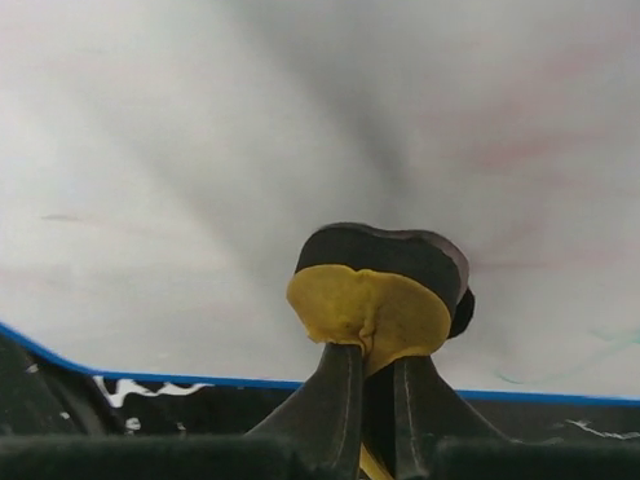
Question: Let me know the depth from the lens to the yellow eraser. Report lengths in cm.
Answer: about 11.2 centimeters

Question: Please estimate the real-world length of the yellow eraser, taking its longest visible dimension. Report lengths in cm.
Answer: about 3.2 centimeters

